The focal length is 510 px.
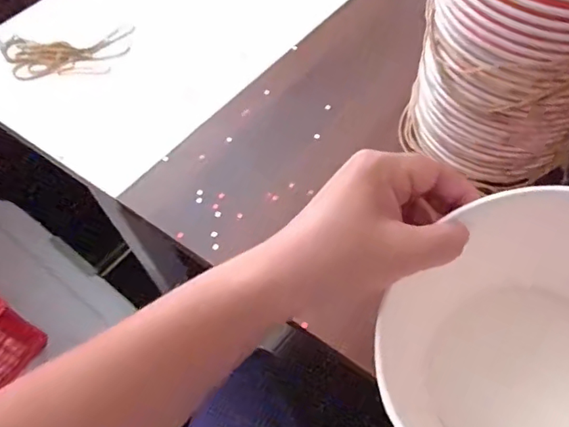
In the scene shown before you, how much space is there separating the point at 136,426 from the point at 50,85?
43.7 centimetres

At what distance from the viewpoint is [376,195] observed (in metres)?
0.257

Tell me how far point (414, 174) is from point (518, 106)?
7.31 inches

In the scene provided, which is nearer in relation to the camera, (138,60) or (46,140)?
(46,140)

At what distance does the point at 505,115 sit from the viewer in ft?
1.317

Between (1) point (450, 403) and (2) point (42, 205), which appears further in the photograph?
(2) point (42, 205)

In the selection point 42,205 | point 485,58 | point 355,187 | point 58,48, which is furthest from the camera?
point 42,205

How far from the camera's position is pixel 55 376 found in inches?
10.84

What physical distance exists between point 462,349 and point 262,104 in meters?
0.329

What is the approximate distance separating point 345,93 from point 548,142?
215 millimetres

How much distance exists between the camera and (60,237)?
1.113 m

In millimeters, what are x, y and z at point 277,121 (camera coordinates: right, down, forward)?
(-2, -91, 532)

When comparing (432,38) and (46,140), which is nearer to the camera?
(432,38)

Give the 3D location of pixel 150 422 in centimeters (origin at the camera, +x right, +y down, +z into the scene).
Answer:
(-7.3, 11.7, 28.4)

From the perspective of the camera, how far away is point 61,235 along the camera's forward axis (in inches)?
43.88

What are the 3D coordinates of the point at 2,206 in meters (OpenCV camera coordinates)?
(-0.505, -0.004, 1.020)

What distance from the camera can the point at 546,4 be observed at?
336 mm

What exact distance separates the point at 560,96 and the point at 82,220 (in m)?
0.982

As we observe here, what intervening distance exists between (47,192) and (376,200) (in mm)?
946

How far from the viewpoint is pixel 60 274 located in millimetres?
1150

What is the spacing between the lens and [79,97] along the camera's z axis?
58.3cm

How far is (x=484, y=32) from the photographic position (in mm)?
373

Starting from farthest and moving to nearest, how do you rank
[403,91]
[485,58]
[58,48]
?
[58,48] → [403,91] → [485,58]
